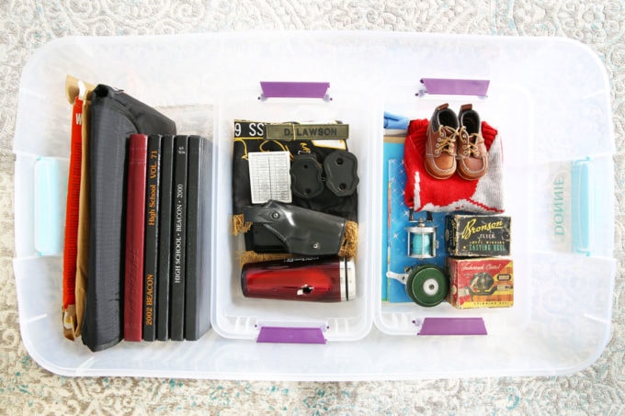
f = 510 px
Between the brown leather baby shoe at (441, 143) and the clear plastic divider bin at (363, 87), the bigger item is the clear plastic divider bin.
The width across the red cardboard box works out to 3.8 inches.
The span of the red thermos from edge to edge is 2.5 inches.
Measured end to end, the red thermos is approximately 6.8 inches.
